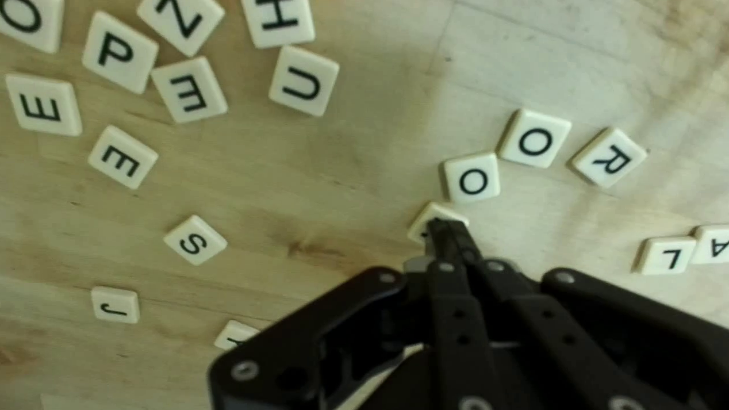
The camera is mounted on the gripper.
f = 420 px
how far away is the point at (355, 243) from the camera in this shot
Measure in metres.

0.180

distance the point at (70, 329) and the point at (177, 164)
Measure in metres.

0.121

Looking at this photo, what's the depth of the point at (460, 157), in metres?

0.157

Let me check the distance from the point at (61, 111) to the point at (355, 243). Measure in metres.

0.115

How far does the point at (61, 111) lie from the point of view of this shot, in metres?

0.142

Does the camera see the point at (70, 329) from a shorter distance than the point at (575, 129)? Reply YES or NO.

NO

